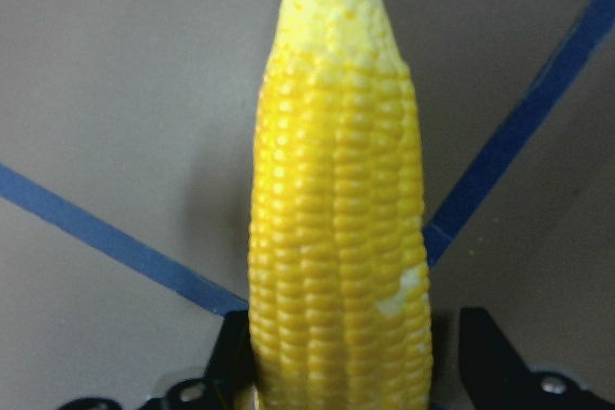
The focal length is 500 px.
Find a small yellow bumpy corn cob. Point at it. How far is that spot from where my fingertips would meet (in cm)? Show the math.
Where the fingertips would meet: at (353, 332), depth ≈ 16.0 cm
Small yellow bumpy corn cob: at (341, 337), depth ≈ 12.1 cm
Ahead = object depth - fingertip depth = 12.1 - 16.0 = -3.9 cm
Right of the fingertips ≈ -0.6 cm
Down from the fingertips ≈ -1.3 cm
Distance = sqrt(ahead^2 + right^2 + down^2) = sqrt((-3.9)^2 + (-0.6)^2 + (-1.3)^2) = 4.2 cm
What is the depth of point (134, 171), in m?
0.156
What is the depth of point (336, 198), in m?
0.116
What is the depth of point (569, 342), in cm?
16.8
